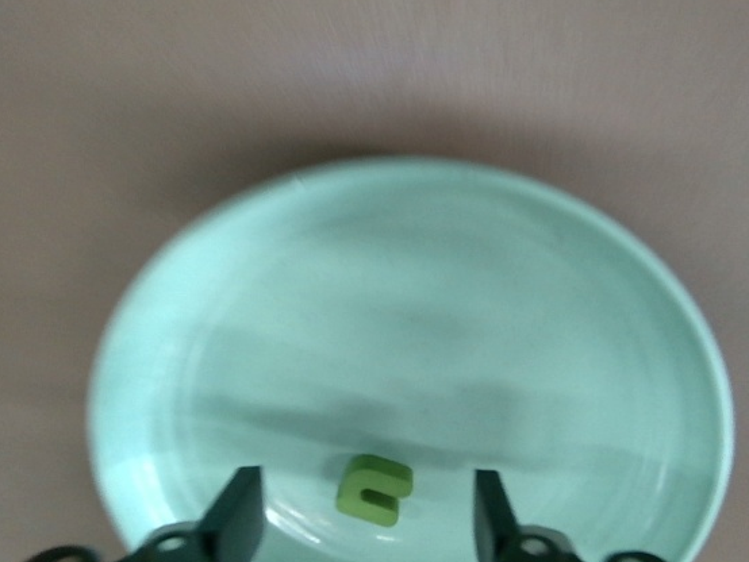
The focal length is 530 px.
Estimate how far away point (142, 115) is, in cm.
15.5
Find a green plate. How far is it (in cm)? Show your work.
Position in the image: (440, 318)
Edge pixels: (92, 394), (727, 387)
Size in pixels = √((727 - 92)² + (394 - 387)²) = 635 px
Real size ≈ 18.7 cm
Depth = focal length × real size / size in pixels = 530 × 18.7 / 635 = 15.6 cm
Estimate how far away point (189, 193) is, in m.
0.163
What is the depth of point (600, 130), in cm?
15.2
